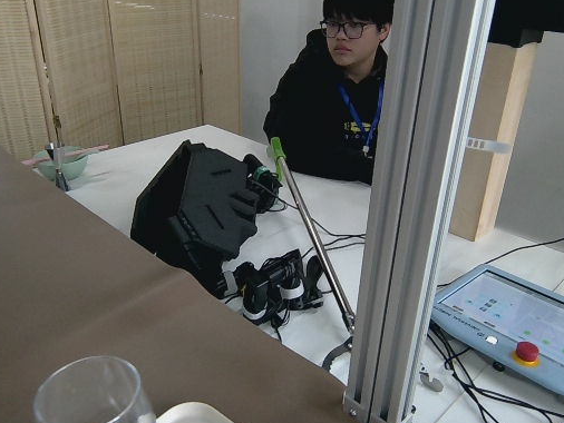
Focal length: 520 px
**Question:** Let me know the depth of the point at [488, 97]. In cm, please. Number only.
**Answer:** 98.3

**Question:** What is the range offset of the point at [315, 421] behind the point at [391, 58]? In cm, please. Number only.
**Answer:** 15.1

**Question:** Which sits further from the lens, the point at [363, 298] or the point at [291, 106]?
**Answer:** point at [291, 106]

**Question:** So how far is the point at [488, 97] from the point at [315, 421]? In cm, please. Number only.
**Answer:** 71.6

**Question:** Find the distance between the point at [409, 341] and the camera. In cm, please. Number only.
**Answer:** 46.0

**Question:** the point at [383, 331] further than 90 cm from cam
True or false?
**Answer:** False.

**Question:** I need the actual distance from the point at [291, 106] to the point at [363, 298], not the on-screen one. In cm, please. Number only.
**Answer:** 109.1

